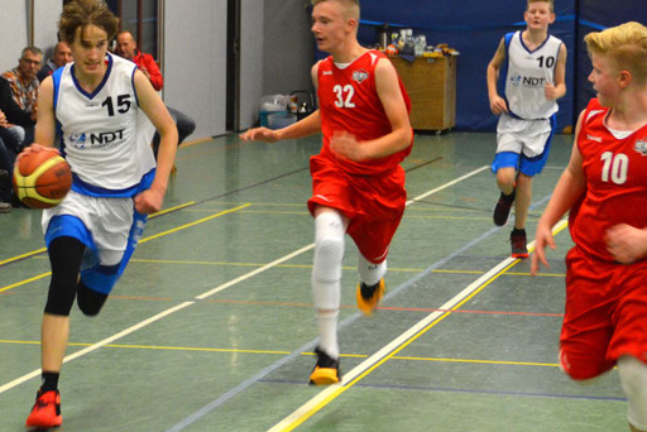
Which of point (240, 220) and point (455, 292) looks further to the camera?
point (240, 220)

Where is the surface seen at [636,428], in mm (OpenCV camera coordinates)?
(1030, 701, 4122)

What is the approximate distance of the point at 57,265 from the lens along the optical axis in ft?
17.0

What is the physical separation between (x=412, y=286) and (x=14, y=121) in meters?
5.44

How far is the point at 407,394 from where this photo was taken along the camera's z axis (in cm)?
567

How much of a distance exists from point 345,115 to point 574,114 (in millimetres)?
13981

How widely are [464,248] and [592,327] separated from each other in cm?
531

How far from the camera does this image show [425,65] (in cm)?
1856

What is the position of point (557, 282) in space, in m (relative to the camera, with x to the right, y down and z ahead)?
(1.56, 0.44, 8.29)

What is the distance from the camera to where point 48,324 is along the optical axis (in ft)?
17.0

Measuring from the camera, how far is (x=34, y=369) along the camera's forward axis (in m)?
6.10

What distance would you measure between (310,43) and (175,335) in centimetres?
1386

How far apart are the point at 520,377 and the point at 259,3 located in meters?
14.7

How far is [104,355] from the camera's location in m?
6.36

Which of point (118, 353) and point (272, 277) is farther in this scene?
point (272, 277)

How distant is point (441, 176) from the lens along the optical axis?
13897mm

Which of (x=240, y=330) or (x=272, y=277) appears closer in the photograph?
(x=240, y=330)

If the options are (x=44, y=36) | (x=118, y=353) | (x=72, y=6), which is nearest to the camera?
(x=72, y=6)

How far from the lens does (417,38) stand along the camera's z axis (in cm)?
1895

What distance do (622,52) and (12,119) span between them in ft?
29.1

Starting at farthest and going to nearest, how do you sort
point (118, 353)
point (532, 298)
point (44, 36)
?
1. point (44, 36)
2. point (532, 298)
3. point (118, 353)

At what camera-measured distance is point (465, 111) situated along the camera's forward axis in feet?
63.9

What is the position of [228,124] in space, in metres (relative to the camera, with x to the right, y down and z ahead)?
(-1.48, -1.42, 19.26)
